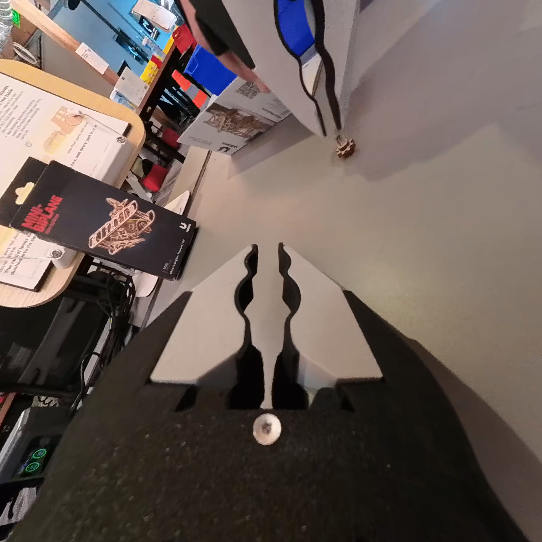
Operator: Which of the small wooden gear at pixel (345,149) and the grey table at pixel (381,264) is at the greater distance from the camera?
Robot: the small wooden gear
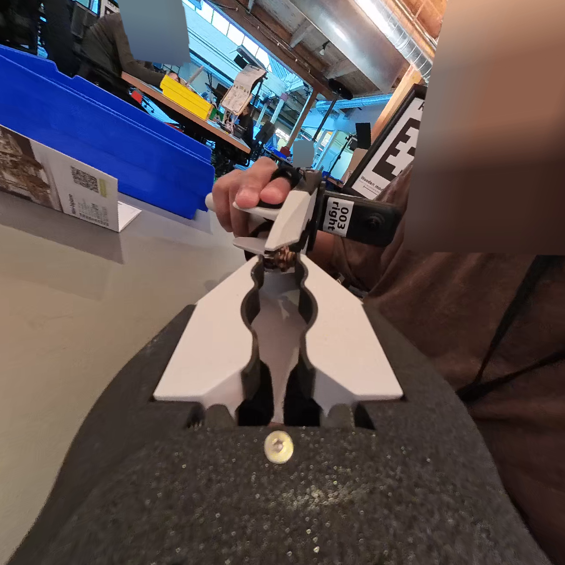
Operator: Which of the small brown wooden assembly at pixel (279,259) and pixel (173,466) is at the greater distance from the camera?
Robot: the small brown wooden assembly at pixel (279,259)
